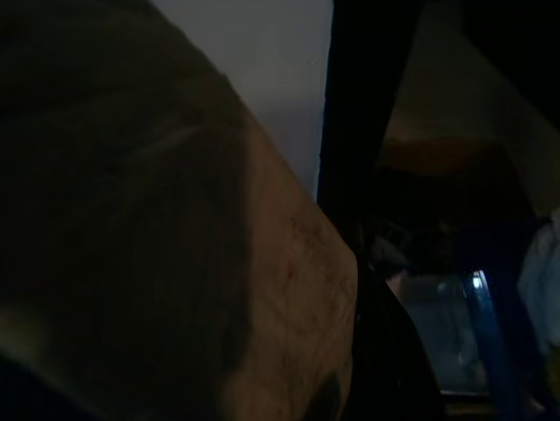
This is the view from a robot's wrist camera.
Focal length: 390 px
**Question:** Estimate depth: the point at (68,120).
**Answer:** Approx. 5.0 centimeters.

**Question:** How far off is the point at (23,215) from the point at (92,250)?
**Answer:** Approx. 1.5 centimeters.

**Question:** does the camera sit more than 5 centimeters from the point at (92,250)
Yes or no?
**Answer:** Yes.

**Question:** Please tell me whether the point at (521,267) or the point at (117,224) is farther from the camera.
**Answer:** The point at (521,267).

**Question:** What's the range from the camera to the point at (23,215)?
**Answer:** Approx. 6.9 centimeters.

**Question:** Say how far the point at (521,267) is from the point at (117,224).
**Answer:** Approx. 51.9 centimeters.

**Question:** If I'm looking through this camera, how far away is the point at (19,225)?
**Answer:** Approx. 6.9 centimeters.

